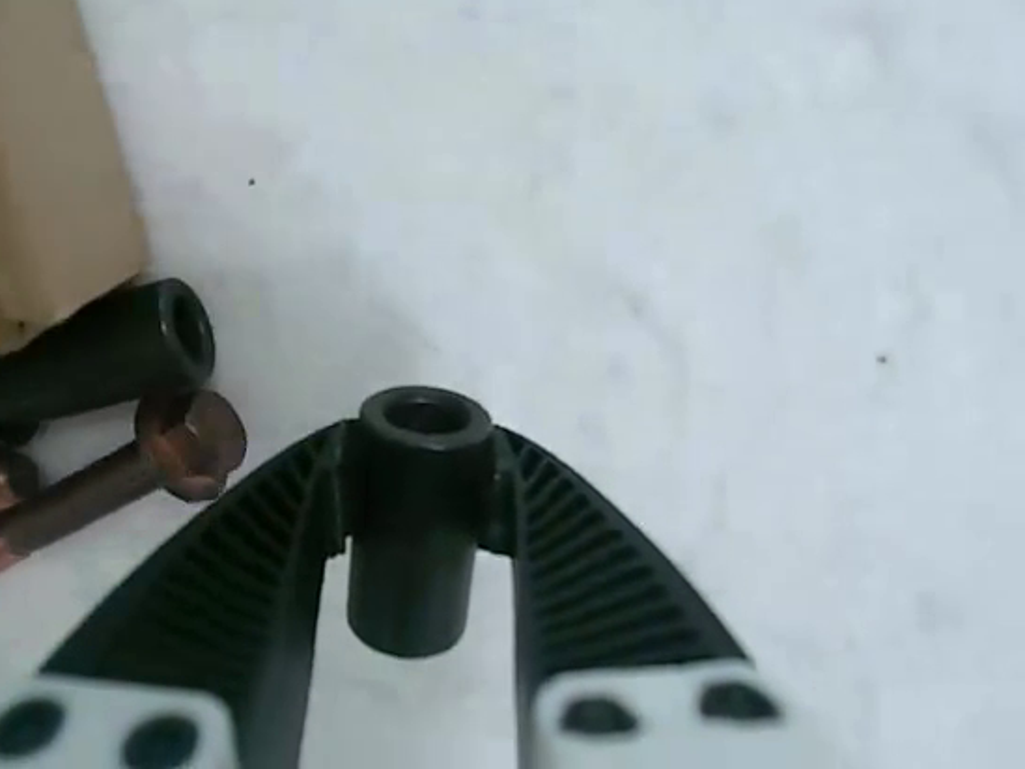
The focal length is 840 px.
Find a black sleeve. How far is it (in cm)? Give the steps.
Location: (413, 527)
Edges: (394, 656), (434, 389)
Apparent size = √((434 − 394)² + (656 − 389)²) = 270 px
True size ≈ 4.0 cm
Depth = focal length × true size / apparent size = 840 × 4.0 / 270 = 12.4 cm
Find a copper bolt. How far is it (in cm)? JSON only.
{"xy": [187, 439], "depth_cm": 13.6}
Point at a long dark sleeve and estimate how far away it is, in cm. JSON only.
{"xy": [94, 359], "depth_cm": 13.0}
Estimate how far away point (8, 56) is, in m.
0.11
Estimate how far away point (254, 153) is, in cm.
13.3
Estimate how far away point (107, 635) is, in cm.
8.6
